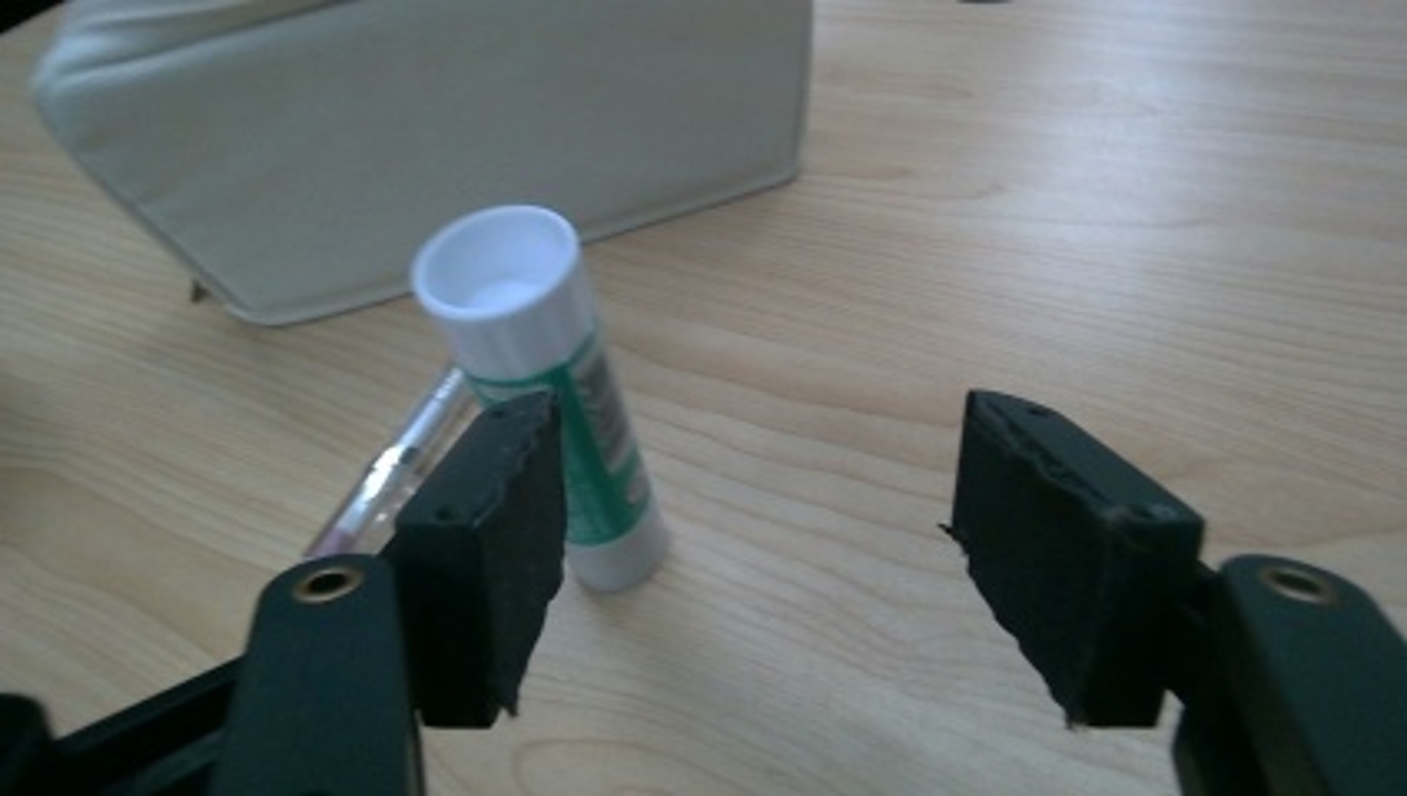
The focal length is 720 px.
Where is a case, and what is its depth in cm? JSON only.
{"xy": [416, 134], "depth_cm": 20.4}
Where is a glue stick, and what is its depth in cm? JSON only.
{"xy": [592, 436], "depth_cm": 13.5}
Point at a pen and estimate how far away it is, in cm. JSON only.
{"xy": [389, 472], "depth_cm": 19.9}
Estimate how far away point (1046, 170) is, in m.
0.257
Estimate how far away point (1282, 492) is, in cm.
17.3
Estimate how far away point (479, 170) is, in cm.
21.9
